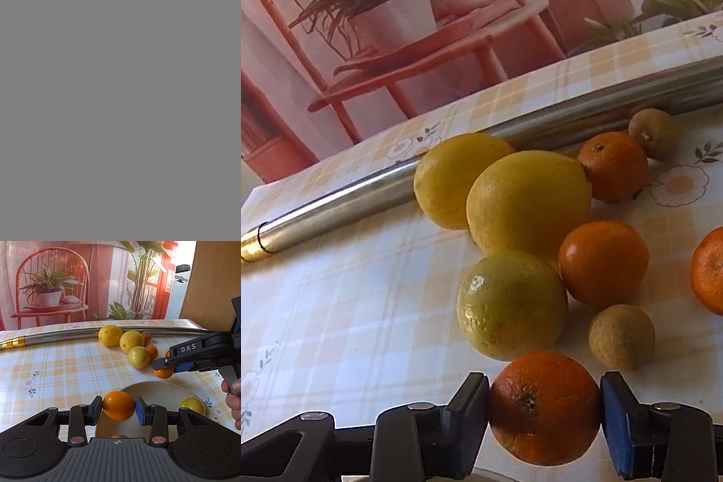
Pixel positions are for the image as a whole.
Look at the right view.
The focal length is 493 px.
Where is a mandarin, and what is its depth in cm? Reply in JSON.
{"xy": [546, 407], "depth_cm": 12.1}
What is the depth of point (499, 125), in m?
0.299
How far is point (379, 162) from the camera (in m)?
0.414
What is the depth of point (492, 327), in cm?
19.8
